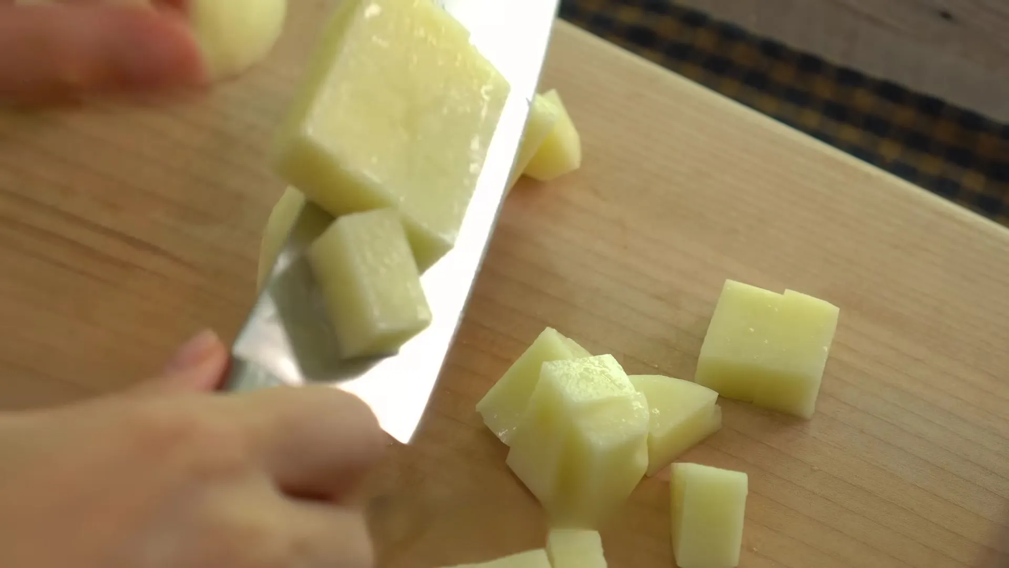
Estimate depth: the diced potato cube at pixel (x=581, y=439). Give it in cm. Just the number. 20.9
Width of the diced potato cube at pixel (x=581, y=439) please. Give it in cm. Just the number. 2.5
